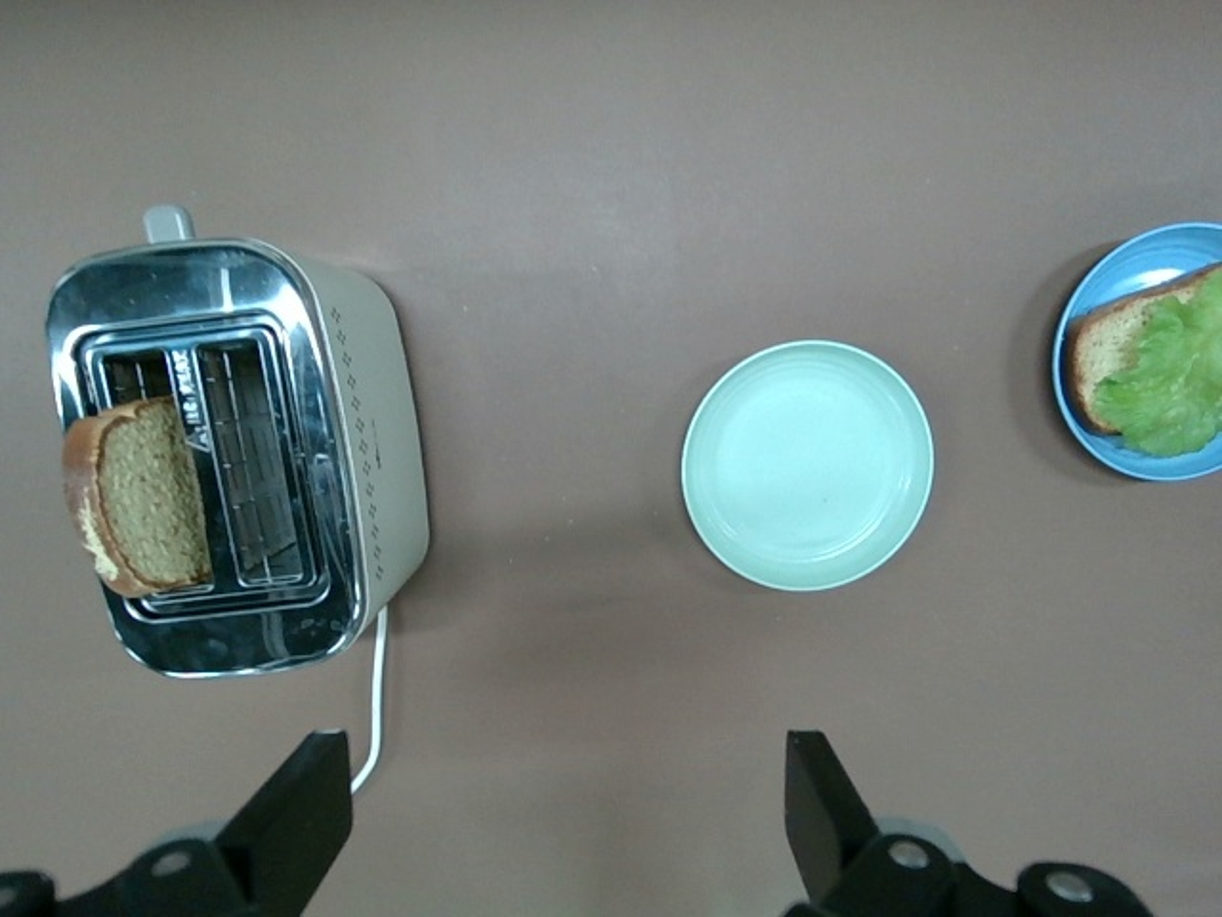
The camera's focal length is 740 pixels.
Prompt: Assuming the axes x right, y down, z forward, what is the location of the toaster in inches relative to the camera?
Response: (-7.4, -2.5, 15.9)

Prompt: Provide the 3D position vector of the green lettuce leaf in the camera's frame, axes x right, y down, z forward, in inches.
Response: (16.6, -2.0, 22.2)

